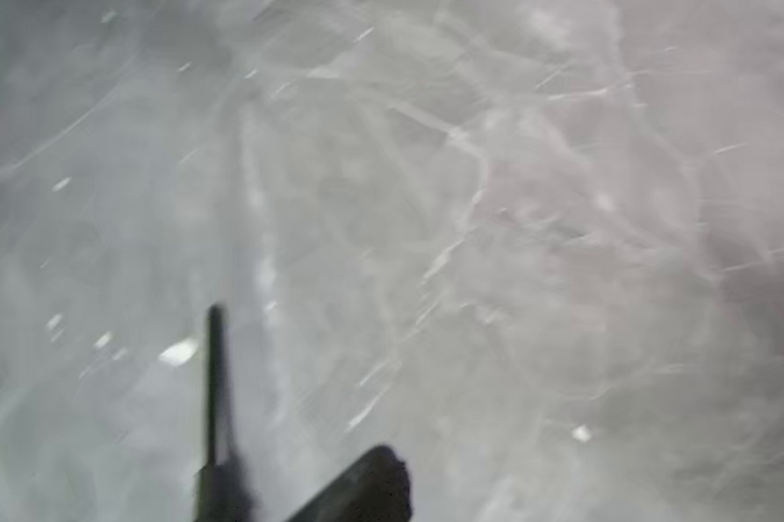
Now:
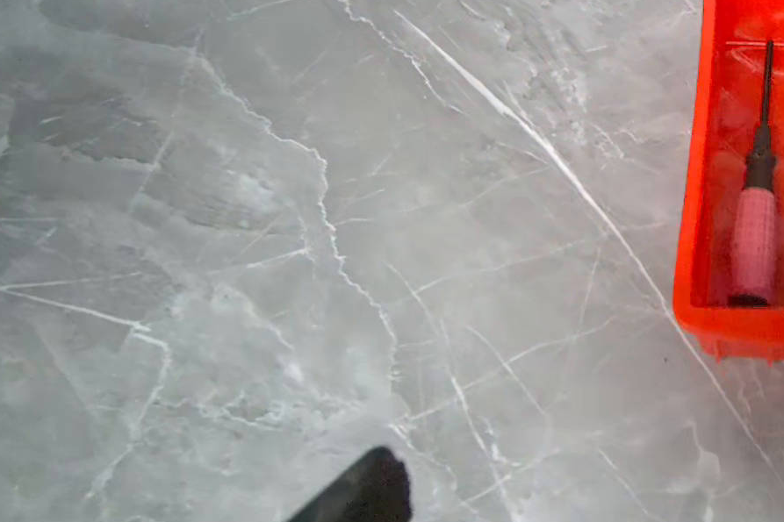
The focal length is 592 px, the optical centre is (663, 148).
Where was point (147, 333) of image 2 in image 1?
[464, 140]
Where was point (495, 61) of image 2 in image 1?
out of view
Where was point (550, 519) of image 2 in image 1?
out of view
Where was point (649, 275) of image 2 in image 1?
out of view
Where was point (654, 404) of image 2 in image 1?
out of view
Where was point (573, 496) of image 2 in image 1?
out of view
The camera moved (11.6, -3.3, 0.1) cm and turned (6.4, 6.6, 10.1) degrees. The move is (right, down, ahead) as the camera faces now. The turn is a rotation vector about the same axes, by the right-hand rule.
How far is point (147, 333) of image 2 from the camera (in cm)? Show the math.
Match in image 1: (464, 140)
Lens distortion: small, but non-square pixels can throw off triangulation
Estimated depth: about 28.2 cm
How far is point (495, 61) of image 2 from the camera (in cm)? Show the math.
Match in image 1: out of view, so can't triangulate
Estimated depth: about 37.4 cm
